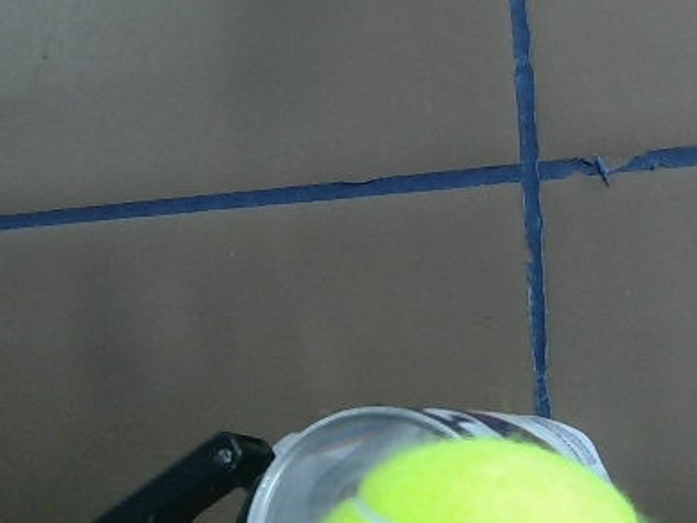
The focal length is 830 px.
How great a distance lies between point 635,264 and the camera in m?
0.40

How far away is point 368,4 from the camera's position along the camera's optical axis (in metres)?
0.47

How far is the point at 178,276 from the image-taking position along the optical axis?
50.5cm

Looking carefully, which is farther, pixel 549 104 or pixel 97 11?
pixel 97 11

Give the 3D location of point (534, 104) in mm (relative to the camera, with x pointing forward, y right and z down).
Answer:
(426, 98, -82)

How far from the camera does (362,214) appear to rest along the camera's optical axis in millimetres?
461

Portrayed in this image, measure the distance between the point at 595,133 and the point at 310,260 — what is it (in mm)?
171

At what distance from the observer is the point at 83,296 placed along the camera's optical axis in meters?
0.53

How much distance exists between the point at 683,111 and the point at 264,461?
0.871 ft

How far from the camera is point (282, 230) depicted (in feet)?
1.57

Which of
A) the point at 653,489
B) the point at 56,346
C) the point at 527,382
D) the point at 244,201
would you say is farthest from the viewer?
the point at 56,346

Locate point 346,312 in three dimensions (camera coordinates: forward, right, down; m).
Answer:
(0.459, -0.001, 0.028)

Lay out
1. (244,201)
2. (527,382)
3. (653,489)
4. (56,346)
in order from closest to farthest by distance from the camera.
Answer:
1. (653,489)
2. (527,382)
3. (244,201)
4. (56,346)

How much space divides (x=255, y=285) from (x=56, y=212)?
0.16 m

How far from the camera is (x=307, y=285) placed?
1.544 ft

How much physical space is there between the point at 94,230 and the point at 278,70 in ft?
0.51

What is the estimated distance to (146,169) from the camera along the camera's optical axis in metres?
0.52

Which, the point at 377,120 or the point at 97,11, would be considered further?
the point at 97,11

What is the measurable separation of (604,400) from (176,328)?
249 millimetres

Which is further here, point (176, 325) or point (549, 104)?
point (176, 325)

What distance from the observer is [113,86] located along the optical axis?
0.54m

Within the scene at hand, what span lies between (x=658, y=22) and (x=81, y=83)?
0.36 meters

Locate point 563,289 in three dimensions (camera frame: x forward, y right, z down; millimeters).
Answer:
(412, 108, 14)
